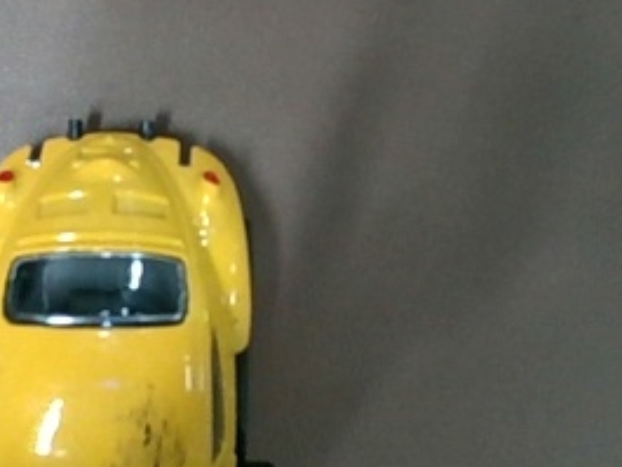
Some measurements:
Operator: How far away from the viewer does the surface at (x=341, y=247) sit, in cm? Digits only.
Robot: 16.3
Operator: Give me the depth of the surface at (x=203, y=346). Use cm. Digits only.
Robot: 13.5
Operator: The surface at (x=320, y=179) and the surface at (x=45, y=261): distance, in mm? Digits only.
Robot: 51
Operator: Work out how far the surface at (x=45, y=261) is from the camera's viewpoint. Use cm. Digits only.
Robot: 13.1
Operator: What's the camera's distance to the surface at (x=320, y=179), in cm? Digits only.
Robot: 16.0
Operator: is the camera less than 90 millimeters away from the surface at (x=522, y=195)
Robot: no
